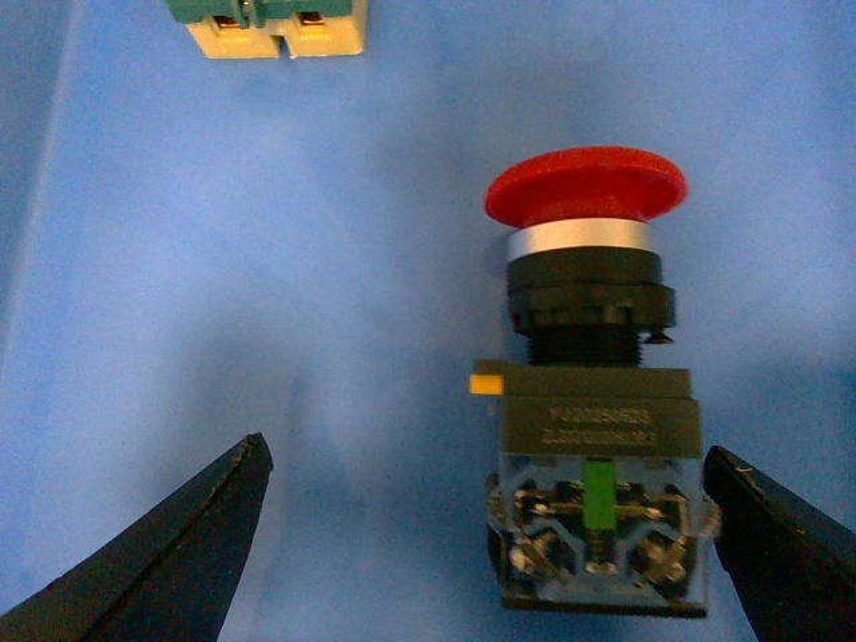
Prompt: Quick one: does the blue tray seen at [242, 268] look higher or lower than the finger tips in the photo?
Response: In the photo, the blue tray seen at [242, 268] appears higher than the finger tips.

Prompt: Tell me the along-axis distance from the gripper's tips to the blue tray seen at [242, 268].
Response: 1.8 in along the approach axis.

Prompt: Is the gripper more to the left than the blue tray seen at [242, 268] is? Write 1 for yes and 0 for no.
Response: 0

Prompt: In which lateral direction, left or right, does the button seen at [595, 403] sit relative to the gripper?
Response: I'd say right.

